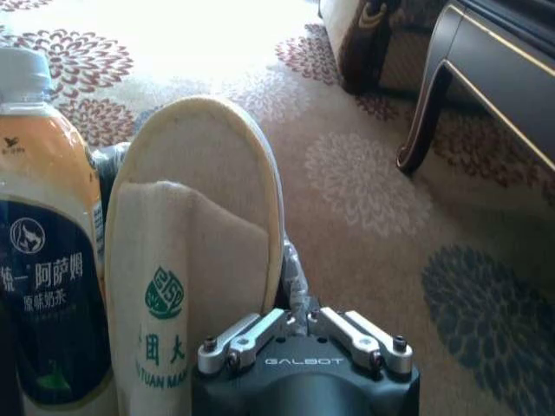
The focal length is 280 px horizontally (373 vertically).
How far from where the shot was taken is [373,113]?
129.4cm

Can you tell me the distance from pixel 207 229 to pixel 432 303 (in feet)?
2.316

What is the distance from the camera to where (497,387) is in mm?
592

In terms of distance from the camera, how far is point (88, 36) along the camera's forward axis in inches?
52.96

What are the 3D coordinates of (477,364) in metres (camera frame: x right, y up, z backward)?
(0.432, -0.250, -0.618)

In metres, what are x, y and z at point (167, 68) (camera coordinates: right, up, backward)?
(-0.511, 0.488, -1.268)

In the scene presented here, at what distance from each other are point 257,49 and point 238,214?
1569 mm

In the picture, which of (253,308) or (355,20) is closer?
(253,308)

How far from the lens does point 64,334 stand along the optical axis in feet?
0.608

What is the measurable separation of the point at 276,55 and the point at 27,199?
1536 mm

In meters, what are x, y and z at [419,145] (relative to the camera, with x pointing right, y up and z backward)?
(0.471, 0.174, -0.961)

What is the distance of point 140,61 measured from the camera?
4.159 feet

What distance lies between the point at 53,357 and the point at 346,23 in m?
1.421

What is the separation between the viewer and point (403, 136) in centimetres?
120.8

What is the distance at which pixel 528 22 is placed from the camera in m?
0.589

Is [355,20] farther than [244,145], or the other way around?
[355,20]

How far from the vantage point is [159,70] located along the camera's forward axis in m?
1.239

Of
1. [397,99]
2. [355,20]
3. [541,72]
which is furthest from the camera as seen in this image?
[397,99]

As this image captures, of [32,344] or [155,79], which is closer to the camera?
[32,344]

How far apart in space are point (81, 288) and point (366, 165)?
0.967 metres

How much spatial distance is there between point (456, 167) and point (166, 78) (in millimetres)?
1228

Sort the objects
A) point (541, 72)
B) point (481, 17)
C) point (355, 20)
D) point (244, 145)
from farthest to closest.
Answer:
1. point (355, 20)
2. point (481, 17)
3. point (541, 72)
4. point (244, 145)

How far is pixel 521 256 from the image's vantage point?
2.800 ft
